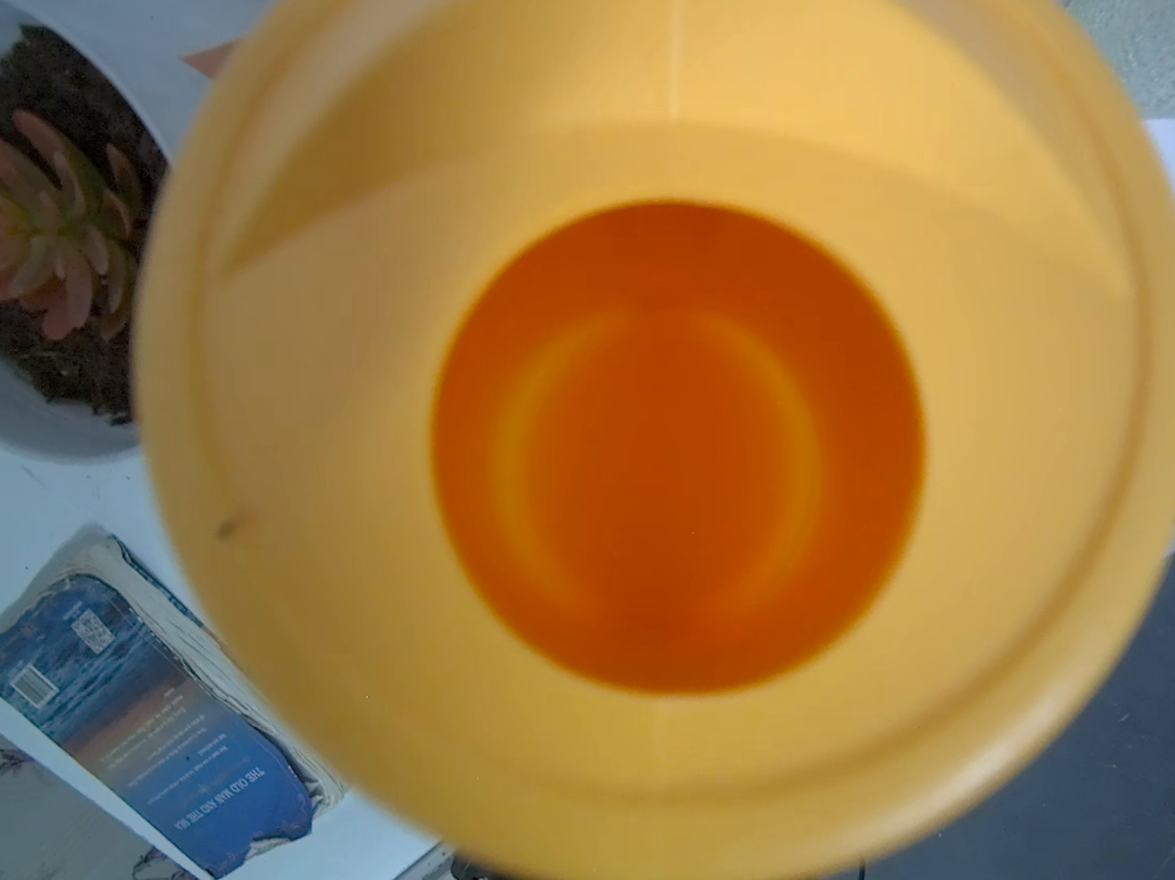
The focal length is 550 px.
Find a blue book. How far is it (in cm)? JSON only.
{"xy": [146, 705], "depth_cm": 33.5}
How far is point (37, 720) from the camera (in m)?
0.353
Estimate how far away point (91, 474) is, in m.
0.315
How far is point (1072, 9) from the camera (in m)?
0.221
